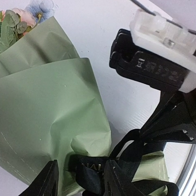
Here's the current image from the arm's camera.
Distance from the jaw tips to the bouquet @ (x=38, y=110) along the approach axis, in mm? Roughly is fine. Number only.
Answer: 28
Is the closest approach of the TCP's axis to the bouquet @ (x=38, y=110) within 28 mm? Reply YES or NO.
Answer: NO.
